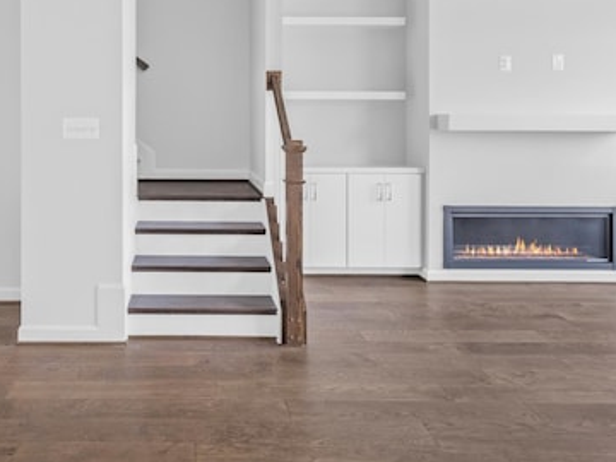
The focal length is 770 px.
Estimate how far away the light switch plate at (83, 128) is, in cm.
420.7
